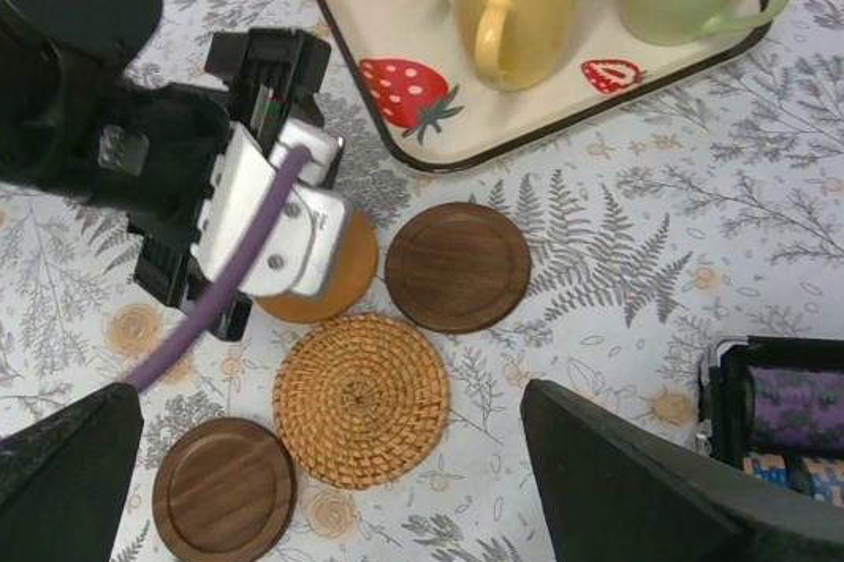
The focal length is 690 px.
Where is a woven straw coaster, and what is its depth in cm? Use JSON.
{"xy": [363, 379], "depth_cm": 41.5}
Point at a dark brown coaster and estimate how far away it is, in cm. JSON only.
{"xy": [460, 263], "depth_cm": 42.9}
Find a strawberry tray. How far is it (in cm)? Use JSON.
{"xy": [460, 122], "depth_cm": 47.0}
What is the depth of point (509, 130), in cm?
45.9
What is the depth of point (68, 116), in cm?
23.8
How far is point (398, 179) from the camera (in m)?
0.469
